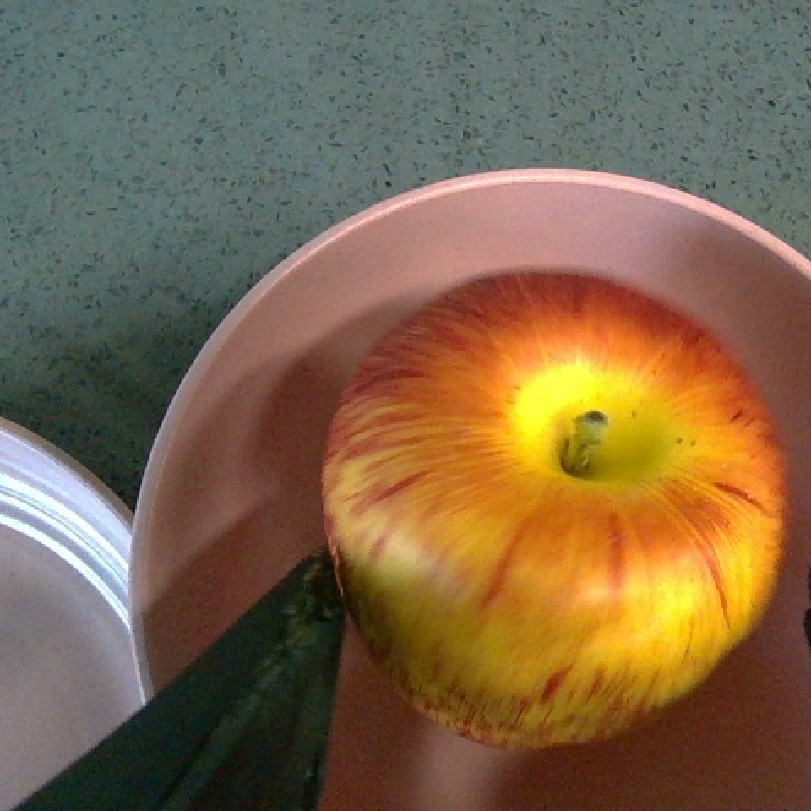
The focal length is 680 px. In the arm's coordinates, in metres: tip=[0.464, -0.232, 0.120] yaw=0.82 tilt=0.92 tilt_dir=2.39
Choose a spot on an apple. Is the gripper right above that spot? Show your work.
Apple: at (556, 506)
Going straight down, the gripper lands at: (558, 557)
Error right in the image ≈ -0.003 m
Error up in the image ≈ 0.003 m
Image right, in the arm's axes = (cos(yaw), sin(yaw)) = (cos(0.82), sin(0.82)) = (0.682, 0.731)
Image up, in the arm's axes = (-sin(yaw), cos(yaw)) = (-0.731, 0.682)
Move = error right · image right + error up · image up = -0.003 · (0.682, 0.731) + 0.003 · (-0.731, 0.682) = (-0.004, 0.000) m
Goal = tip + move = (0.464, -0.232) + (-0.004, 0.000) = (0.460, -0.232) m
Distance to move = √((-0.004)² + 0.000²) = 0.004 m
Lined up (within 0.02 m)? 0.004 < 0.02, so yes
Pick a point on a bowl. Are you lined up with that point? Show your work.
Bowl: at (228, 492)
Going straight down, the gripper lands at: (558, 557)
Error right in the image ≈ -0.056 m
Error up in the image ≈ 0.012 m
Image right, in the arm's axes = (cos(yaw), sin(yaw)) = (cos(0.82), sin(0.82)) = (0.682, 0.731)
Image up, in the arm's axes = (-sin(yaw), cos(yaw)) = (-0.731, 0.682)
Move = error right · image right + error up · image up = -0.056 · (0.682, 0.731) + 0.012 · (-0.731, 0.682) = (-0.047, -0.033) m
Goal = tip + move = (0.464, -0.232) + (-0.047, -0.033) = (0.417, -0.265) m
Distance to move = √((-0.047)² + (-0.033)²) = 0.057 m
Lined up (within 0.02 m)? 0.057 ≥ 0.02, so no
